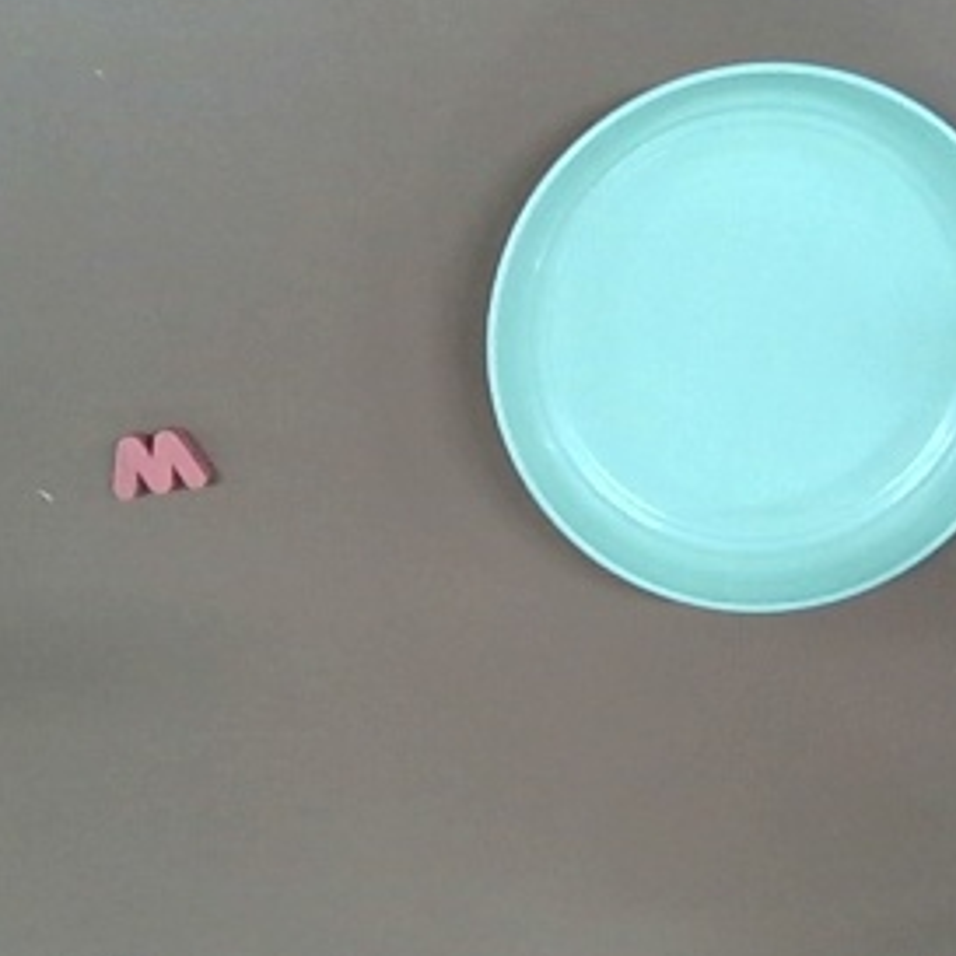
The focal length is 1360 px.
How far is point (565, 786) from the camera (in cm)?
56.6
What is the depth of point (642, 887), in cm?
58.3
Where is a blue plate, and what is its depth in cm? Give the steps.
Position in the image: (765, 309)
Edges: (641, 585), (888, 90)
Span in pixels = sqrt((888 - 641)^2 + (585 - 90)^2) = 553 px
True span ≈ 19.8 cm
Depth = focal length * true span / span in pixels = 1360 * 19.8 / 553 = 48.7 cm
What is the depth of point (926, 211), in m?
0.482
